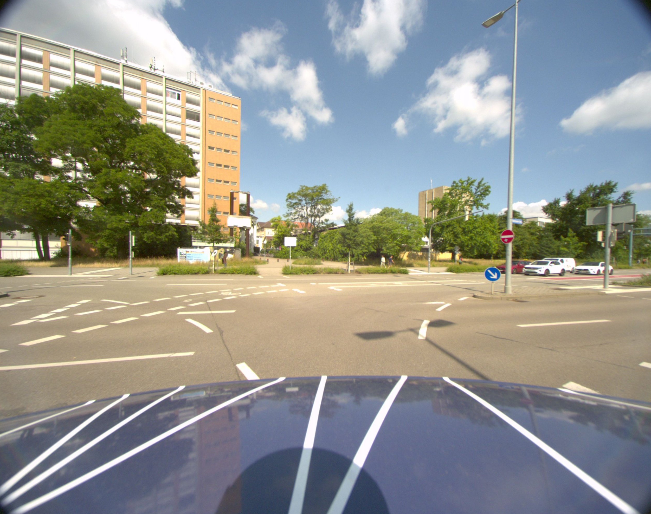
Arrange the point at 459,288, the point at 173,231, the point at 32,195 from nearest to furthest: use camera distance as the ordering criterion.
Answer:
the point at 459,288, the point at 32,195, the point at 173,231

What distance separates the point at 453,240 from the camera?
121ft

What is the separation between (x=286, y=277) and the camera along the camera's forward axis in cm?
2011

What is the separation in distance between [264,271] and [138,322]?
17.3m

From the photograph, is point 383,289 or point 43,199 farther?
point 43,199

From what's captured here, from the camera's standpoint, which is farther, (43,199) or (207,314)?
(43,199)

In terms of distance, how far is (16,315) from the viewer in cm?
663

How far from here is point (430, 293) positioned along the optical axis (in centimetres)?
1079

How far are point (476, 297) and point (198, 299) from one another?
430 inches

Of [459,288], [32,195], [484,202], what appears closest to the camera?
[459,288]

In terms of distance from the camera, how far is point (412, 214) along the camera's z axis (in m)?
30.0

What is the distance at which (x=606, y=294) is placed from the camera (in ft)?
36.2

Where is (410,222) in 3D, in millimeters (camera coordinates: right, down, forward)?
(10285, -4159, 28842)

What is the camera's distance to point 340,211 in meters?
51.2

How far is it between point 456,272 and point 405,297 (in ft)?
64.8

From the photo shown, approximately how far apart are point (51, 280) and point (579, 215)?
87131mm

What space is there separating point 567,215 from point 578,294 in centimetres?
6506

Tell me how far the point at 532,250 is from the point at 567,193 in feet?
57.9

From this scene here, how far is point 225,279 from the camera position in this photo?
56.5 feet

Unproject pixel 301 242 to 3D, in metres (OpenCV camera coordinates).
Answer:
(-5.44, -3.34, 53.74)

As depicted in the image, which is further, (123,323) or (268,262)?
(268,262)

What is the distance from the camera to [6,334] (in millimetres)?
5055

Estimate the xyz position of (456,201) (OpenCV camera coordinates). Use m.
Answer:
(20.61, -8.71, 37.49)
